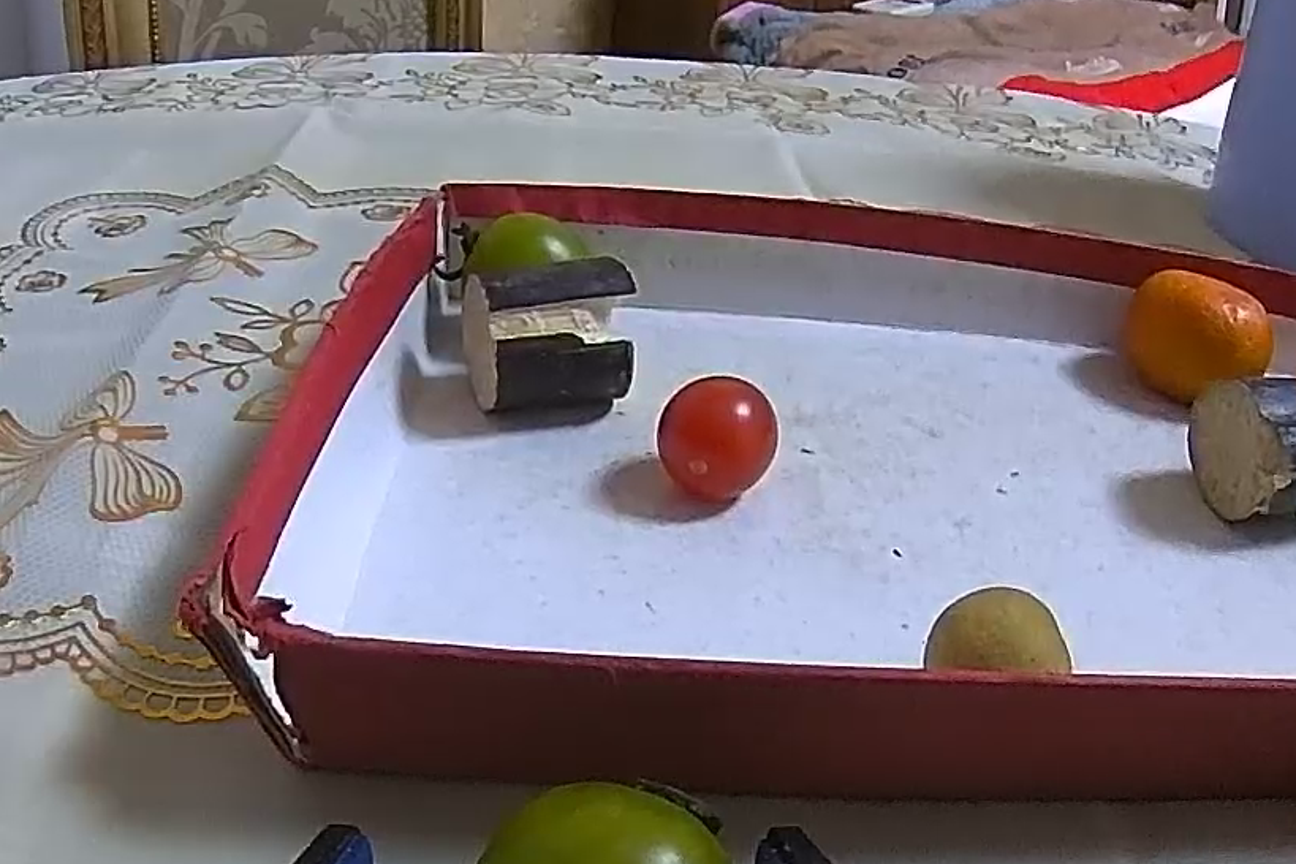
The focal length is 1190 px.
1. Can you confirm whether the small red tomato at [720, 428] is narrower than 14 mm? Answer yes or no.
no
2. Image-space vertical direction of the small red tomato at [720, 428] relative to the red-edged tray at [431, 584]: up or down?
up
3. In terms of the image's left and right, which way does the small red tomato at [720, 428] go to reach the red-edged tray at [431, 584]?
left
